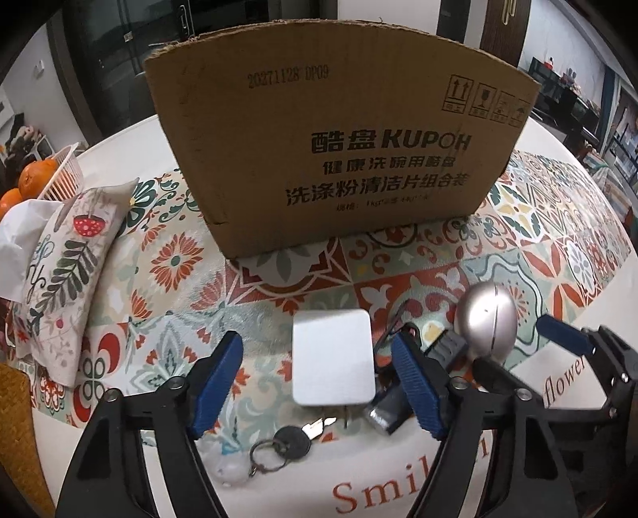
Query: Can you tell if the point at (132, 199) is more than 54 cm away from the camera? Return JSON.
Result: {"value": false}
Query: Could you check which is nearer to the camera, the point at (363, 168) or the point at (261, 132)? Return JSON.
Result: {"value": "point at (261, 132)"}
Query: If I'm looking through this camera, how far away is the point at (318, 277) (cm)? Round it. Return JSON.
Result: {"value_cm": 17}
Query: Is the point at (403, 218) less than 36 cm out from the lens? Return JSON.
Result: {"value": true}
